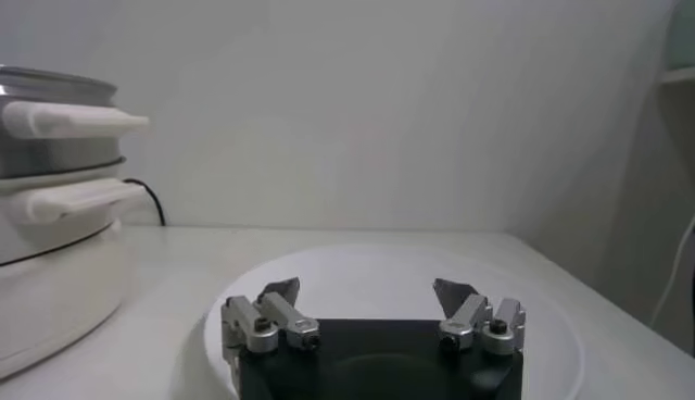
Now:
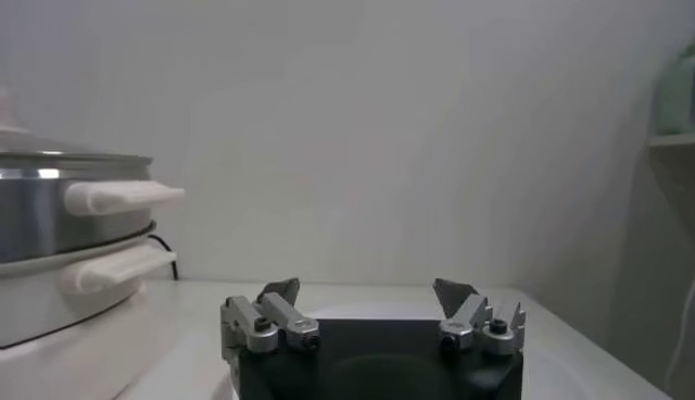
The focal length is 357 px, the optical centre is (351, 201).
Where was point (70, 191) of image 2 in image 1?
[8, 109]
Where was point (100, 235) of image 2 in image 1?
[54, 162]
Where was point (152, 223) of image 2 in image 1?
[121, 158]
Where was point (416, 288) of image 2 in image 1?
[410, 235]
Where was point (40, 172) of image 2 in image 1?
out of view
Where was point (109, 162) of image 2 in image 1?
[58, 82]
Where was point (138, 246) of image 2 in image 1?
[103, 178]
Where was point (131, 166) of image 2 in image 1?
[89, 91]
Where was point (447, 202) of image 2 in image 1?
[441, 145]
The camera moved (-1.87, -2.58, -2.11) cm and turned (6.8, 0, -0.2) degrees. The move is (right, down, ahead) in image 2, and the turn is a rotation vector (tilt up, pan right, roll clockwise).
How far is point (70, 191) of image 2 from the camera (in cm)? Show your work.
Same point in image 1: (8, 109)
Lens distortion: small
With the camera's turn undone = (8, 109) rotated by (-6.8, 0, 0.2) degrees = (16, 152)
Parallax in x = 16 - 70 = -54 px
Pixels from centre = 16 - 351 = -335 px
Depth = (focal length * move right - pixels from centre * move ahead) / parallax = (357 * (-1.87) - (-335) * (-2.11)) / (-54) = (-667.59 - 706.85) / (-54) = -1374.44 / (-54) = 25.5 cm
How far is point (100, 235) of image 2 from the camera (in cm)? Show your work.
Same point in image 1: (54, 162)
Lens distortion: small
With the camera's turn undone = (54, 162) rotated by (-6.8, 0, 0.2) degrees = (56, 203)
Parallax in x = 56 - 100 = -44 px
Pixels from centre = 56 - 351 = -295 px
Depth = (focal length * move right - pixels from centre * move ahead) / parallax = (357 * (-1.87) - (-295) * (-2.11)) / (-44) = (-667.59 - 622.45) / (-44) = -1290.04 / (-44) = 29.3 cm
